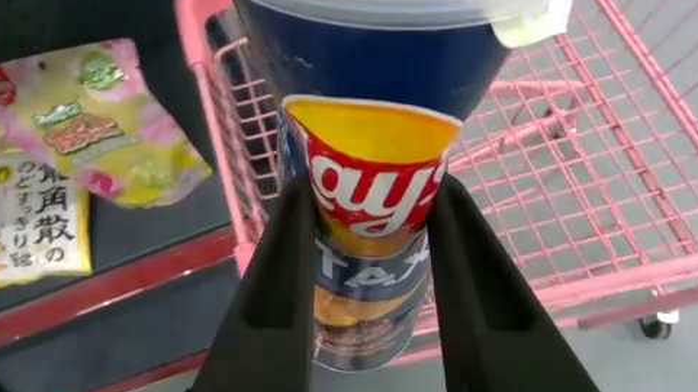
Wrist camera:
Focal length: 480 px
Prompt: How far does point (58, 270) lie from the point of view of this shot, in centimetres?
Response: About 53.0 centimetres.

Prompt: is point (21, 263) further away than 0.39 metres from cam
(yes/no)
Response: Yes.

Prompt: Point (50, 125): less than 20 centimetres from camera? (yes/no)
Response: No.

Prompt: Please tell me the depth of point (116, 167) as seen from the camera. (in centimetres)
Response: About 48.3 centimetres.

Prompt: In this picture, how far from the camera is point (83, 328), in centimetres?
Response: About 93.5 centimetres.

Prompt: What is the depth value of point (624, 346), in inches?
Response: About 35.6 inches.

